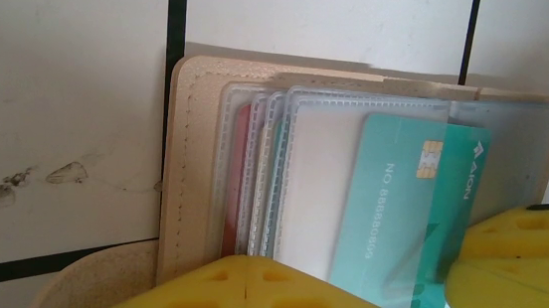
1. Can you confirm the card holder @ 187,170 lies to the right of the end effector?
No
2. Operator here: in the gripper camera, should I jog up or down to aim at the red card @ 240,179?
Up
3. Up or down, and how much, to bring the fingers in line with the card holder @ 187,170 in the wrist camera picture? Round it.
Up by 3 cm
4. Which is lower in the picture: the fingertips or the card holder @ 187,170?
The fingertips
